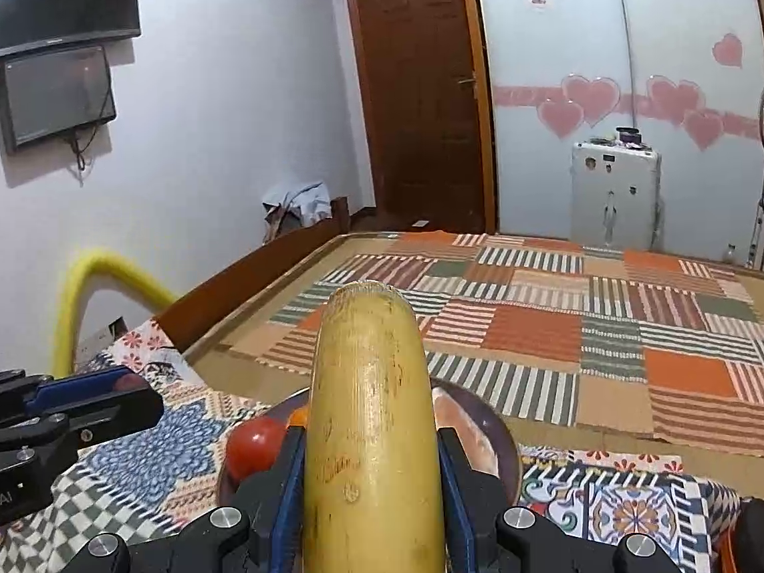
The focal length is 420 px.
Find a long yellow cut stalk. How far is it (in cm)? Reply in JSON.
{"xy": [371, 471], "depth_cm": 8.7}
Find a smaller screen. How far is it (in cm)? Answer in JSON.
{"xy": [56, 95], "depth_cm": 81.2}
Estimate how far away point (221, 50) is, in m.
1.452
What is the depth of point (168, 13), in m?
1.137
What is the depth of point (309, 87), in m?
2.104
